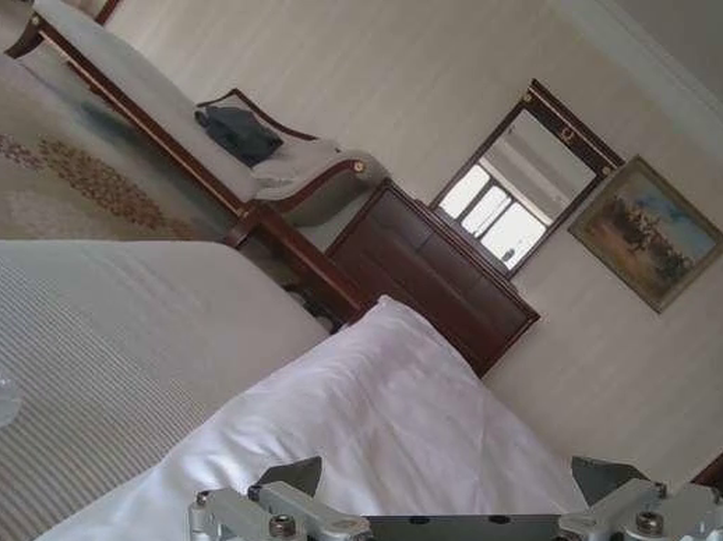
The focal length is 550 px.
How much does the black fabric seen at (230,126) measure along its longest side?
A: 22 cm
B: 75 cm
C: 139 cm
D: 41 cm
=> D
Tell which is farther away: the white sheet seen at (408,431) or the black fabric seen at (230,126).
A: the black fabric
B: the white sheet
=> A
